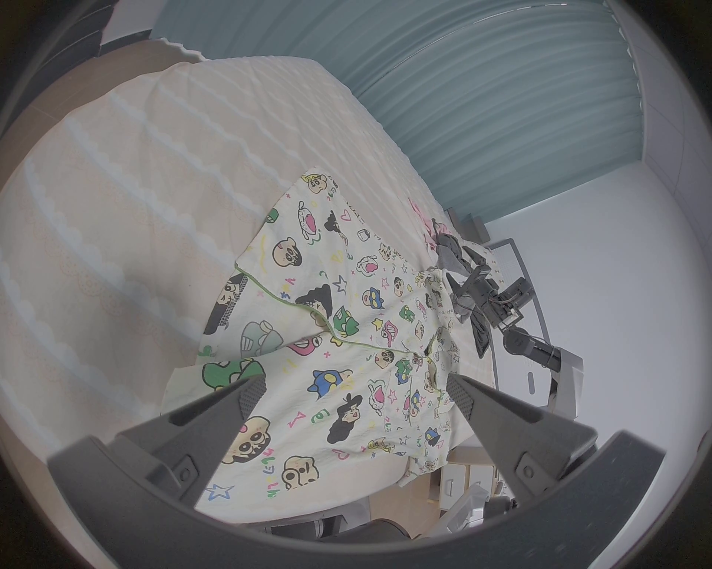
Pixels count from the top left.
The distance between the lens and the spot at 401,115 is 1.02 metres.
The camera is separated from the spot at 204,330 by 0.14 metres.
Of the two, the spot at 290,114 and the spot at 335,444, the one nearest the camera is the spot at 335,444.
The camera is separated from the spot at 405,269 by 0.45 metres.
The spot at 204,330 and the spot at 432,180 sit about 1.81 metres from each other.
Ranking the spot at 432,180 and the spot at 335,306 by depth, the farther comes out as the spot at 432,180.
